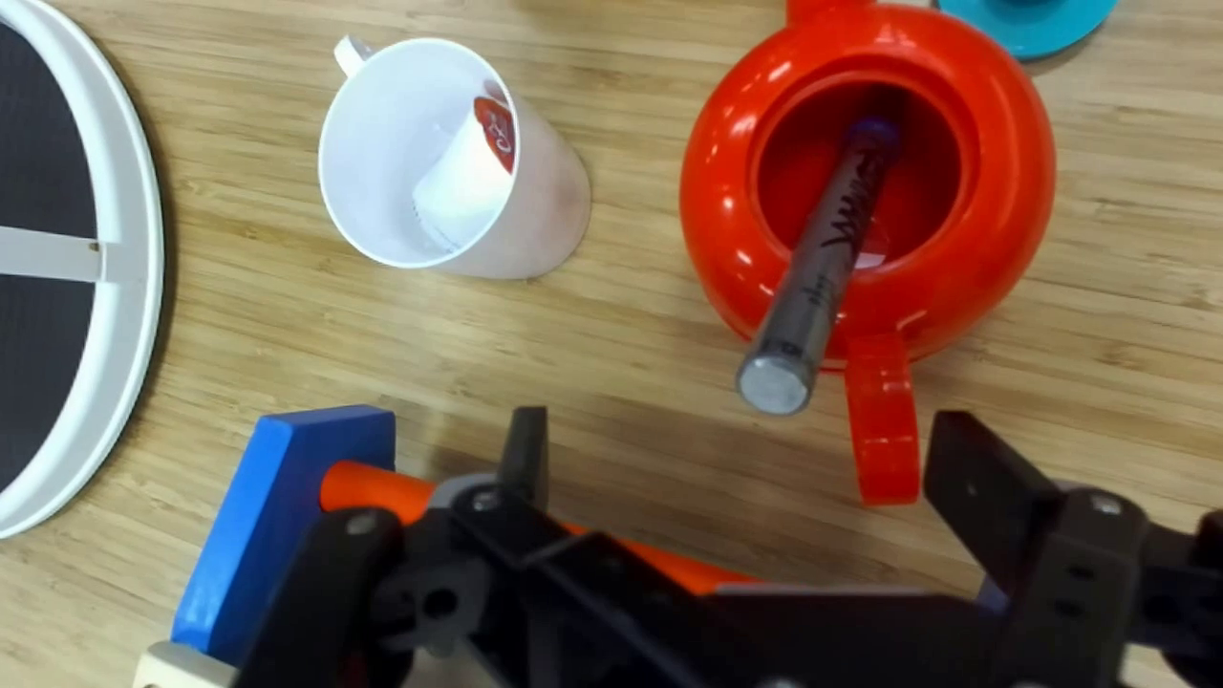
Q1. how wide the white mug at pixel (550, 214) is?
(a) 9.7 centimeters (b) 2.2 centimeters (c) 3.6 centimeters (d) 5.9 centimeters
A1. (a)

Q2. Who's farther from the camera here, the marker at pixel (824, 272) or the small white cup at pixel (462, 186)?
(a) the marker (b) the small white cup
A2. (b)

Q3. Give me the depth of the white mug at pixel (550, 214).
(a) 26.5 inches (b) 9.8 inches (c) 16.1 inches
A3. (b)

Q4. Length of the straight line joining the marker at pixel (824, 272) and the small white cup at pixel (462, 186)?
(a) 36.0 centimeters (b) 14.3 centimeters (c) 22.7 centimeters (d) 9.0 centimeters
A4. (b)

